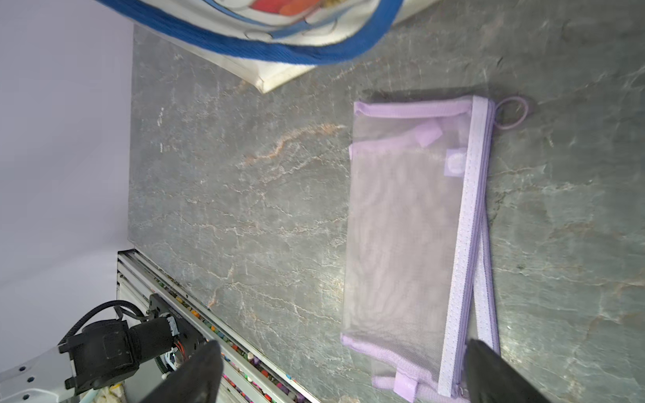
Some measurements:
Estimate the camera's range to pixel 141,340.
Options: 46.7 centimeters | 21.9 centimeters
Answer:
46.7 centimeters
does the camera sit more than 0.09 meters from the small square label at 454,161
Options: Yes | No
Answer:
Yes
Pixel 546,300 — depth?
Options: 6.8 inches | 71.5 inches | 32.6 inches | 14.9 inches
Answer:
6.8 inches
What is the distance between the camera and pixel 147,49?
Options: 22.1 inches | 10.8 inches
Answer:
22.1 inches
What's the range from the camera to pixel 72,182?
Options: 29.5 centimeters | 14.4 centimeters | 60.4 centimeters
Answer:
60.4 centimeters
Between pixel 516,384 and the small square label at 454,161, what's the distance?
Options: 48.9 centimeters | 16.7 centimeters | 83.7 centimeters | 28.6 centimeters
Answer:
16.7 centimeters
